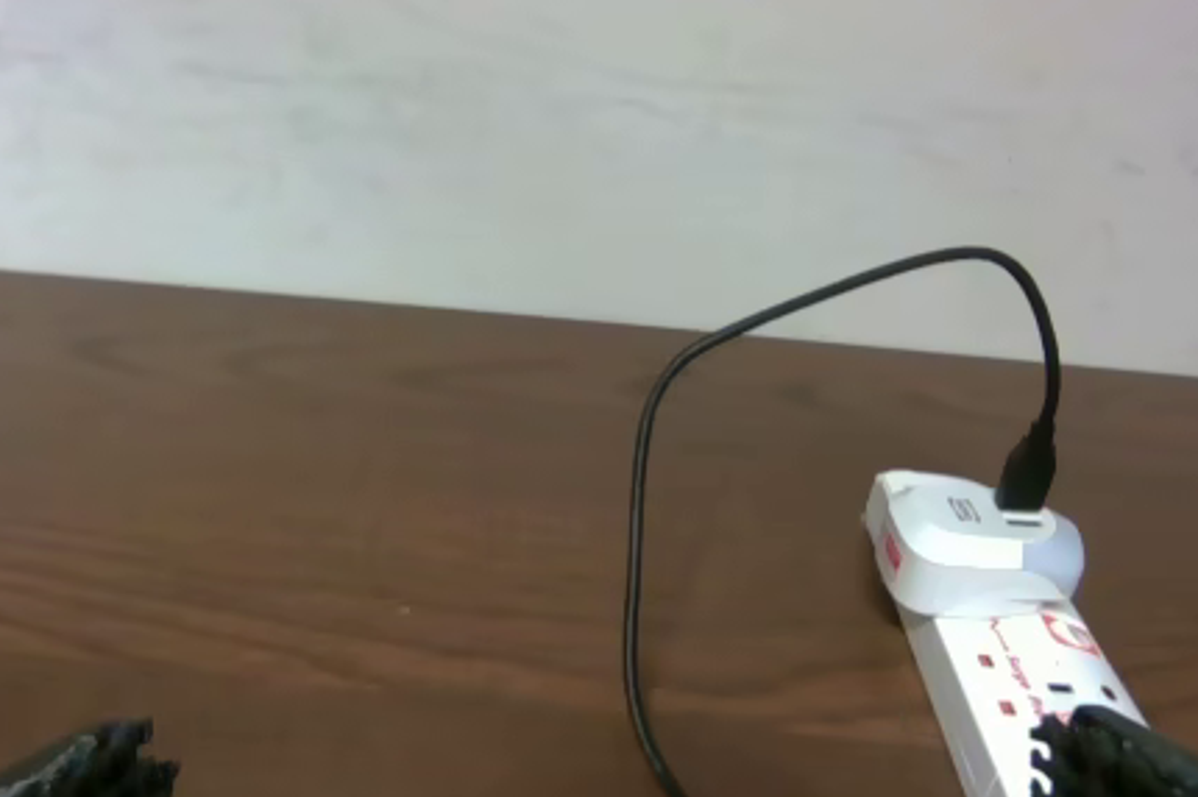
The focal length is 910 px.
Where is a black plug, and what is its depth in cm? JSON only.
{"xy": [1029, 463], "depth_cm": 33.6}
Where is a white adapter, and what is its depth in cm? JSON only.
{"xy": [982, 564], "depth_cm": 32.2}
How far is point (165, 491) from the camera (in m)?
0.41
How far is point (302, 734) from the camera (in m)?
0.30
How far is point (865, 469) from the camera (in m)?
0.46
